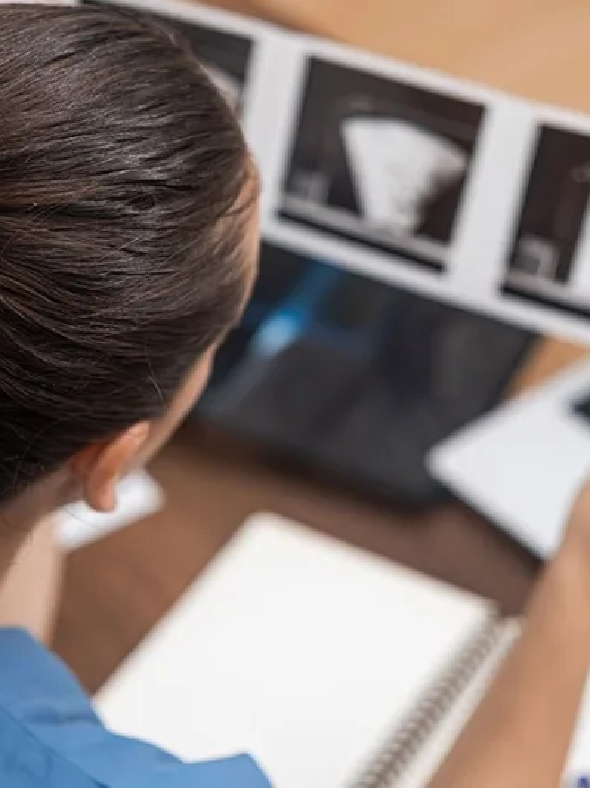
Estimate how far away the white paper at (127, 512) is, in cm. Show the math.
Endpoints: (55, 540), (161, 487)
Actual span ≈ 7.9 cm
Span in the image = √((161 - 55)² + (540 - 487)²) = 119 px
Focal length ≈ 1350 px
Distance from the camera = focal length · actual span / span in the image = 1350 · 7.9 / 119 = 89.6 cm
